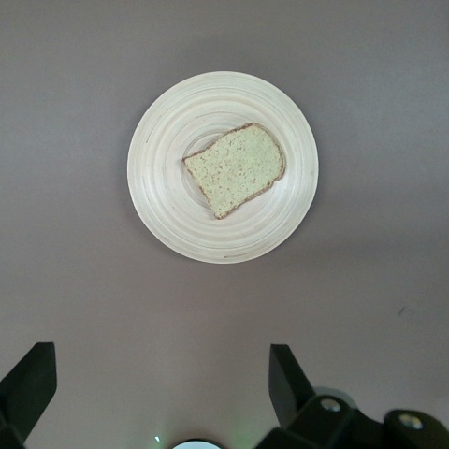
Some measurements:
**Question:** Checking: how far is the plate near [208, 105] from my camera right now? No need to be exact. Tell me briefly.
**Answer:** It's roughly 575 millimeters from the lens.

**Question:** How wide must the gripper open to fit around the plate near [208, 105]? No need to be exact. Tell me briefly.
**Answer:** Around 300 millimeters, I'd say.

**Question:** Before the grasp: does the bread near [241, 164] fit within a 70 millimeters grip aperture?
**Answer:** No

